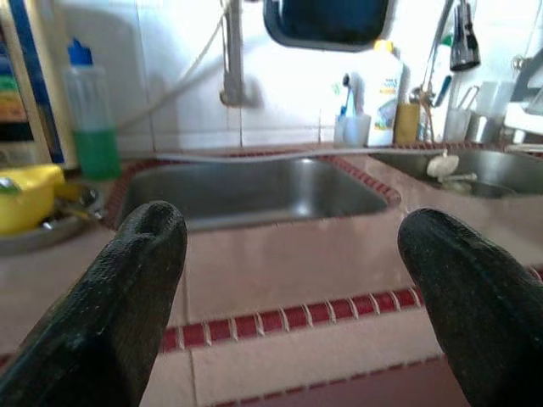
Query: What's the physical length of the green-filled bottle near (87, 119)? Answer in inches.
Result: Around 7.8 inches, longest side.
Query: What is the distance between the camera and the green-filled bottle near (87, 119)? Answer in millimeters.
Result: It's 497 millimeters away.
